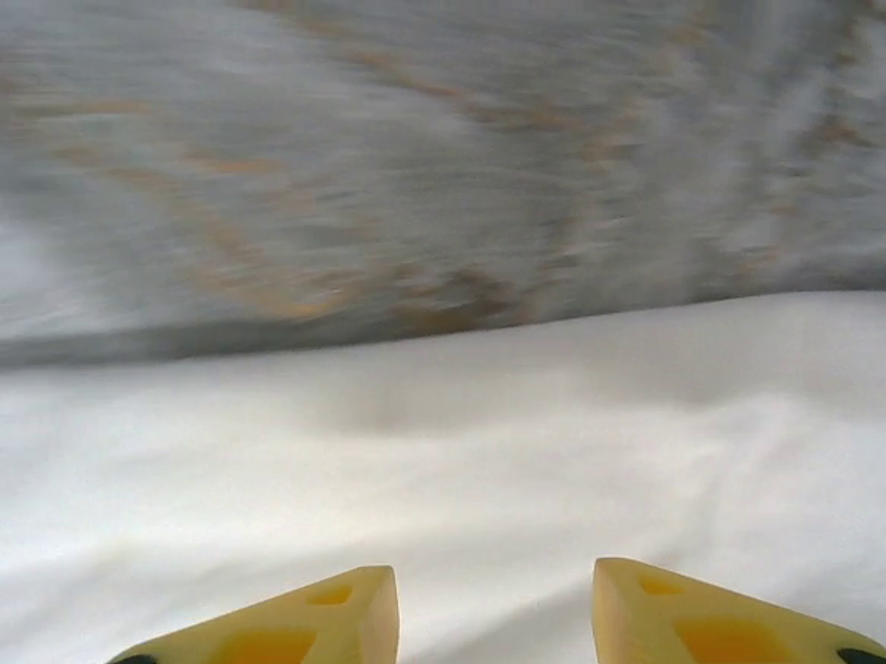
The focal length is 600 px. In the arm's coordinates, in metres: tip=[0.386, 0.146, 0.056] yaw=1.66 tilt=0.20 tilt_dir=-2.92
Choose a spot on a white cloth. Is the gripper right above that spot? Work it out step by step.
White cloth: pixel (771, 448)
Where the gripper would land: (498, 483)
Gap right in the image ~ 0.060 m
Gap up in the image ~ 0.007 m
Image right, in the arm's axes = (cos(yaw), sin(yaw)) = (cos(1.66), sin(1.66)) = (-0.089, 0.996)
Image up, in the arm's axes = (-sin(yaw), cos(yaw)) = (-0.996, -0.089)
Move = gap right * image right + gap up * image up = 0.060 * (-0.089, 0.996) + 0.007 * (-0.996, -0.089) = (-0.012, 0.059) m
Target = tip + move = (0.386, 0.146) + (-0.012, 0.059) = (0.374, 0.205) m
Length of the move = sqrt((-0.012)**2 + 0.059**2) = 0.060 m
Lined up (within 0.02 m)? 0.060 >= 0.02, so no
